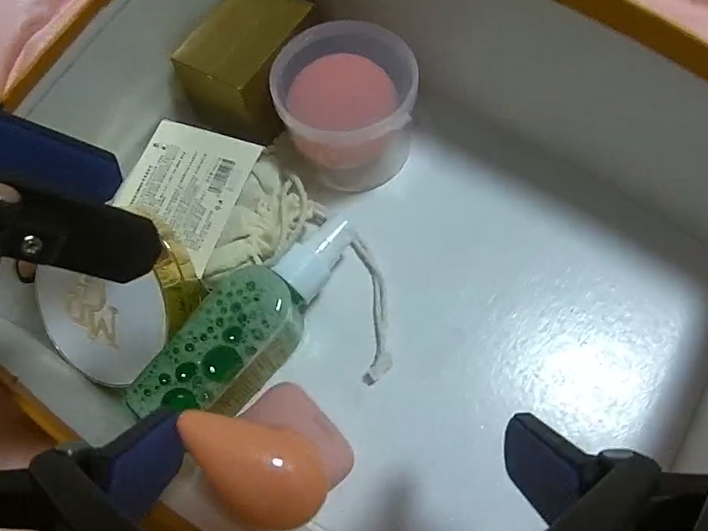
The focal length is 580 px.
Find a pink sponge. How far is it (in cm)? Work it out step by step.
Location: (346, 100)
Edges: (290, 109), (388, 77)
Size in pixels = √((388 - 290)² + (109 - 77)²) = 103 px
Physical size ≈ 4.4 cm
Distance from the camera = focal length · physical size / size in pixels = 580 · 4.4 / 103 = 24.8 cm
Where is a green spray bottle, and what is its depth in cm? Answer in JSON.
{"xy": [233, 338], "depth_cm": 21.0}
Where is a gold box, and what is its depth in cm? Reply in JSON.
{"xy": [238, 45], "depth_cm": 23.4}
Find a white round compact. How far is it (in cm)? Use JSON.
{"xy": [100, 317], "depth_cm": 21.4}
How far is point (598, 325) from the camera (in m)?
0.244
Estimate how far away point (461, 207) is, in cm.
26.3
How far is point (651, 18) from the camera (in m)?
0.165
